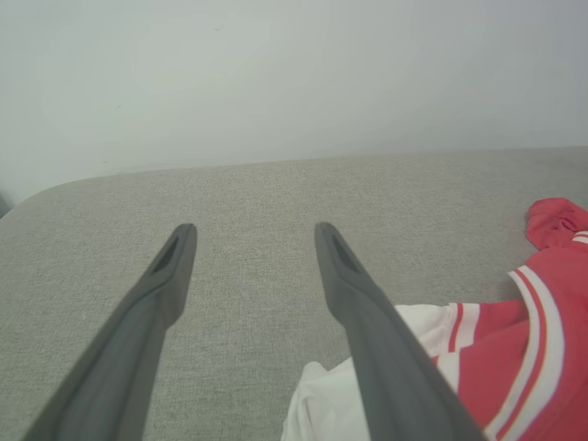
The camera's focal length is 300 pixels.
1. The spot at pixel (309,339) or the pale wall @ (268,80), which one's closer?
spot at pixel (309,339)
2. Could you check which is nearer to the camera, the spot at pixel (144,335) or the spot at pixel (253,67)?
spot at pixel (144,335)
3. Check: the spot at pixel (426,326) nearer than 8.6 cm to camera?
No.
